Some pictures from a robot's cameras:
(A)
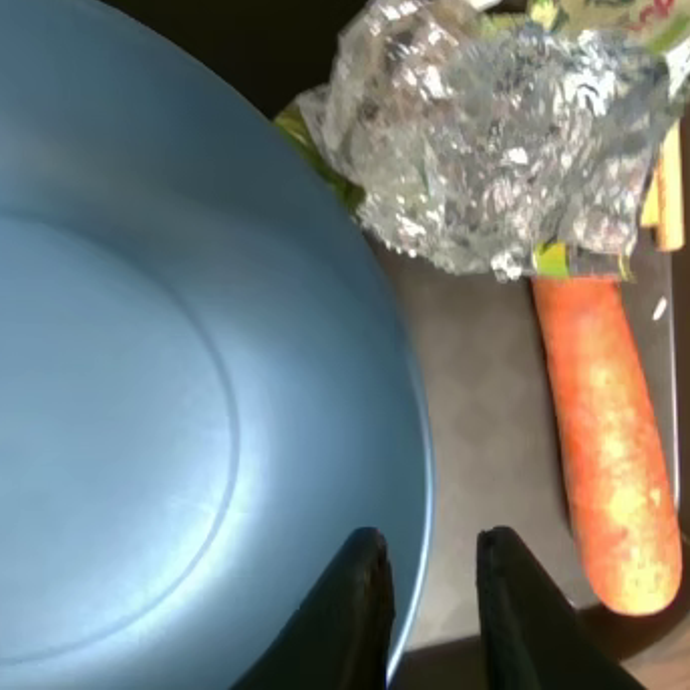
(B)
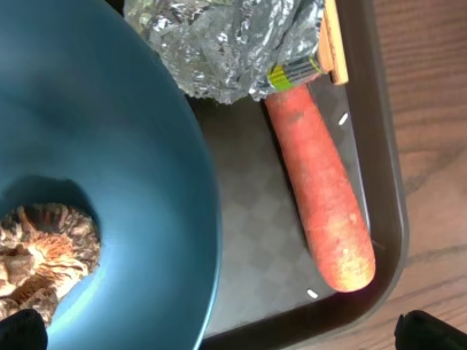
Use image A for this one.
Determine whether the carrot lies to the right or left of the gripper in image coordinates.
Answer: Right.
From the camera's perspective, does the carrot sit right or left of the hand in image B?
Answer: Right.
